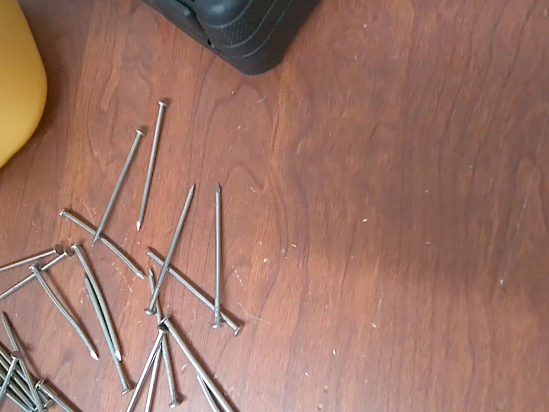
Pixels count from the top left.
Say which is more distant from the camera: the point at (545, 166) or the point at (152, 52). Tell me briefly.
The point at (152, 52) lies farther out.
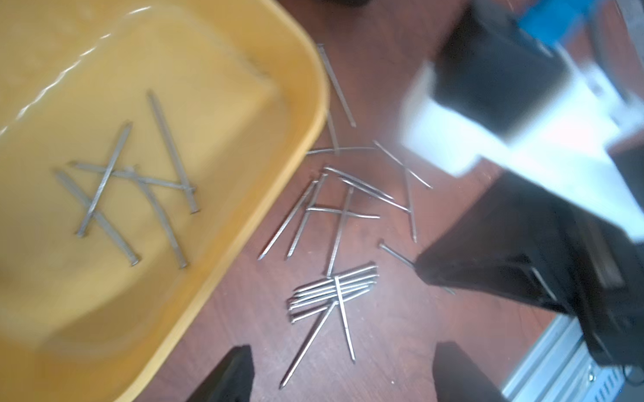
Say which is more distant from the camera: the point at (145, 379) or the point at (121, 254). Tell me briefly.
The point at (121, 254) lies farther out.
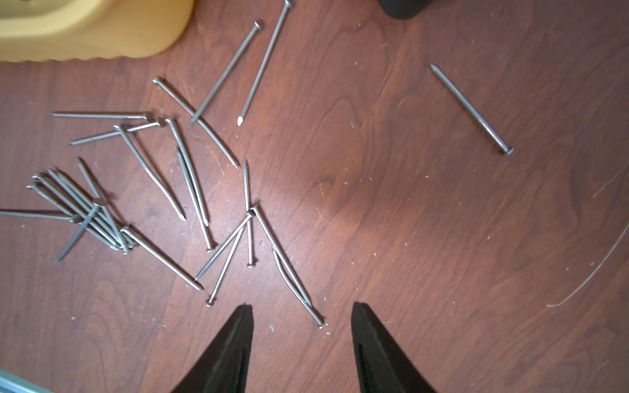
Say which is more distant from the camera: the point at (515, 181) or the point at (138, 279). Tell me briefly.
The point at (138, 279) lies farther out.
